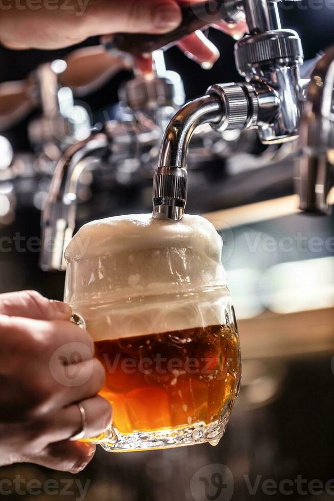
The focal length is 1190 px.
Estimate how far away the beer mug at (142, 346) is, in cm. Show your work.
Opposite edges: (149, 213), (149, 450)
Actual size ≈ 13.0 cm
Apparent size = 450 - 213 = 237 px
Distance from the camera = focal length * actual size / apparent size = 1190 * 13.0 / 237 = 65.3 cm
